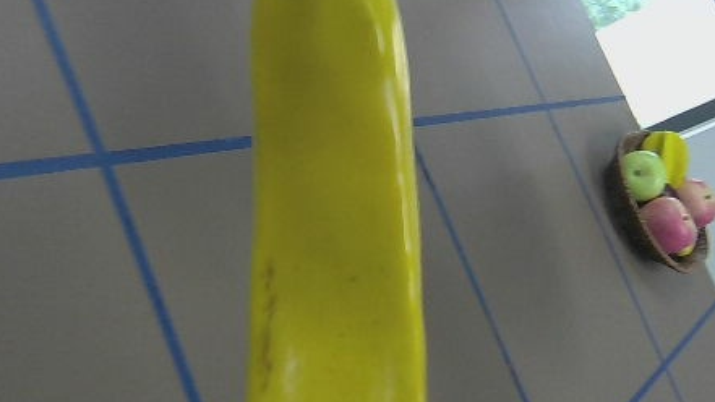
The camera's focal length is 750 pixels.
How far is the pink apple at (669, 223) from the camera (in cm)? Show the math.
Physical span ~ 8.6 cm
Edges: (653, 199), (686, 247)
Span in pixels = sqrt((686 - 653)**2 + (247 - 199)**2) = 58 px
Distance = focal length * physical span / span in pixels = 750 * 8.6 / 58 = 111.2 cm
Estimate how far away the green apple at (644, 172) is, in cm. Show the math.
Physical span ~ 7.1 cm
Edges: (640, 151), (649, 197)
Span in pixels = sqrt((649 - 640)**2 + (197 - 151)**2) = 47 px
Distance = focal length * physical span / span in pixels = 750 * 7.1 / 47 = 113.3 cm
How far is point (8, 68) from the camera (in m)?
0.477
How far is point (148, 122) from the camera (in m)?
0.544
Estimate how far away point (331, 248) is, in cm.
13.7
